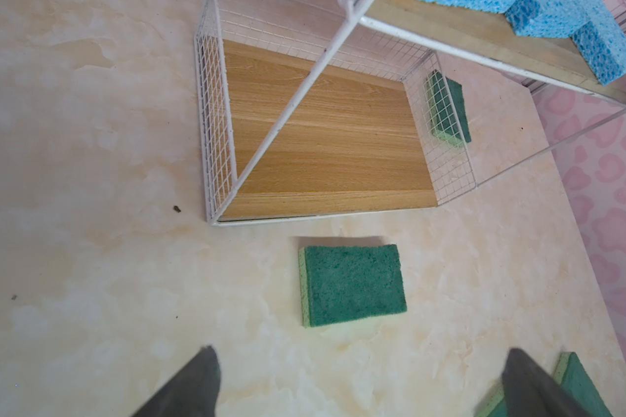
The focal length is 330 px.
how much do we shift the wrist sideways to center the fingers on the green sponge near (349, 277)
Report lengths in cm.
1.2 centimeters to the left
With 10 centimeters more along my pointing direction, would I still be short of the green sponge near (349, 277)?
yes
